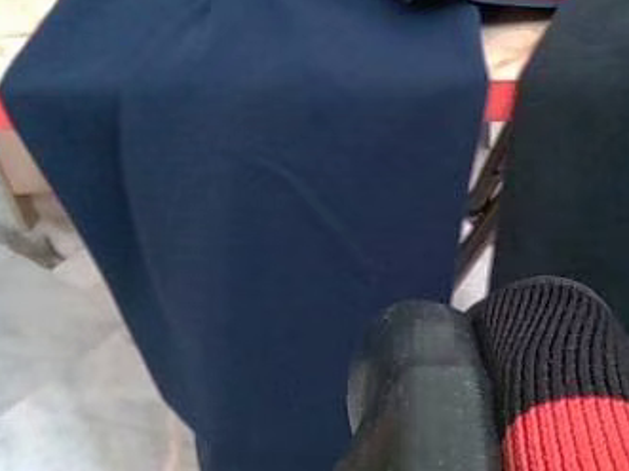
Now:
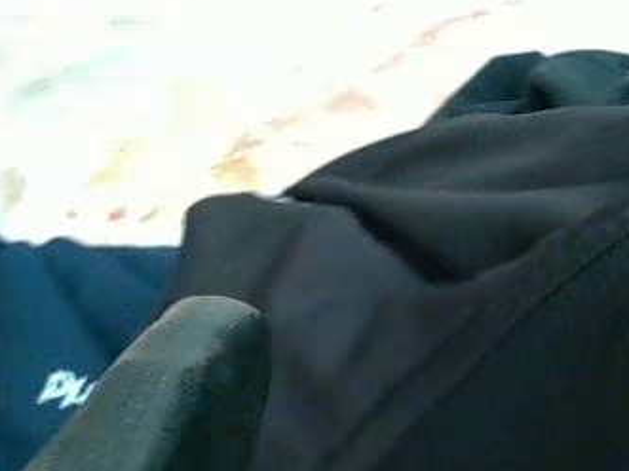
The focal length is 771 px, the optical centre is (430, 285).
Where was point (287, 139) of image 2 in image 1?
out of view
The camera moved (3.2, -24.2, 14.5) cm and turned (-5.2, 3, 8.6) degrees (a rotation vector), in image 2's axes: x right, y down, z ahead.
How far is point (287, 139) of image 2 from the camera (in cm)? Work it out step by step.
Match in image 1: out of view, so can't triangulate
Depth ≈ 31.4 cm
